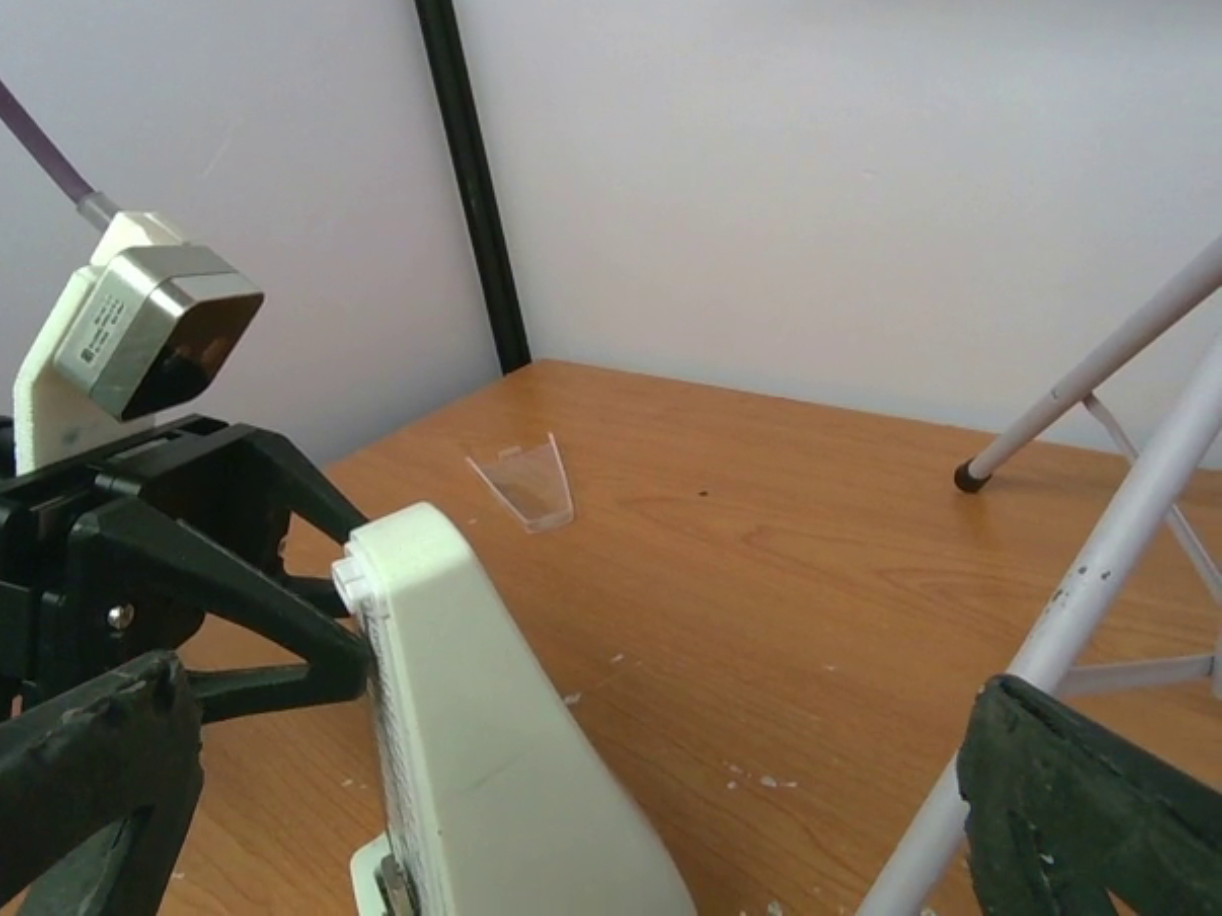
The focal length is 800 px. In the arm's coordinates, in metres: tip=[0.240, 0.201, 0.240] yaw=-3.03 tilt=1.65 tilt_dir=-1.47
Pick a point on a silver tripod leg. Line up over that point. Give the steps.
Silver tripod leg: at (1156, 479)
Where the gripper would land: below the picture
Gap right in the picture ≈ 0.152 m
Gap up in the picture ≈ 0.122 m
Picture right, in the arm's axes = (cos(yaw), sin(yaw)) = (cos(-3.03), sin(-3.03)) = (-0.994, -0.111)
Picture up, in the arm's axes = (-sin(yaw), cos(yaw)) = (0.111, -0.994)
Move = gap right × picture right + gap up × picture up = 0.152 × (-0.994, -0.111) + 0.122 × (0.111, -0.994) = (-0.138, -0.138) m
Goal = tip + move = (0.240, 0.201) + (-0.138, -0.138) = (0.102, 0.063) m
Length of the move = √((-0.138)² + (-0.138)²) = 0.195 m
Lined up before moving (within 0.02 m)? 0.195 ≥ 0.02, so no
